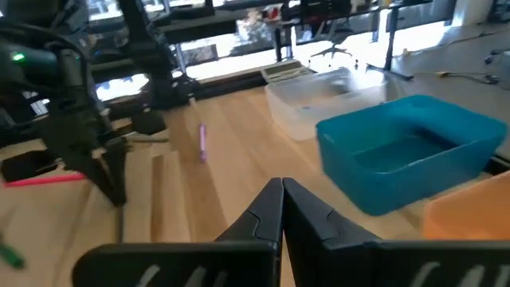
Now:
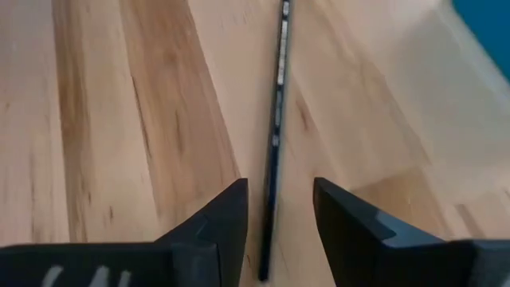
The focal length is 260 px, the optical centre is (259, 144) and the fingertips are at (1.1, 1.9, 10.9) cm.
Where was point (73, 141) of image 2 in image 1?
[156, 234]
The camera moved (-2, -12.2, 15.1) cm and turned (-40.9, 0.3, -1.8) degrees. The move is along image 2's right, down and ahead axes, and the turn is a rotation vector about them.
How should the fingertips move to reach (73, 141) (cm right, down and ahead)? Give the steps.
Same point in image 1: (156, 234)
Lens distortion: small
Corrected for the turn = (156, 234) rotated by (40.9, -0.3, 1.8) degrees = (152, 36)
Disparity in y = 36 - 141 = -105 px
Pixels from centre = 36 - 144 = -108 px
Depth = (focal length · move down - pixels from centre · move ahead) / disparity = (260 · (-12.2) - (-108) · 15.1) / (-105) = (-3172 - (-1630.8)) / (-105) = -1541.2 / (-105) = 14.7 cm
Right of the camera ≈ -10.7 cm
Down from the camera ≈ -0.2 cm
From the fingertips = (right, down, depth) - fingertips = (-10.7, -0.2, 14.7) - (1.1, 1.9, 10.9) = (-11.8, -2.1, 3.8) cm
Would closing now pinch that exact spot? no
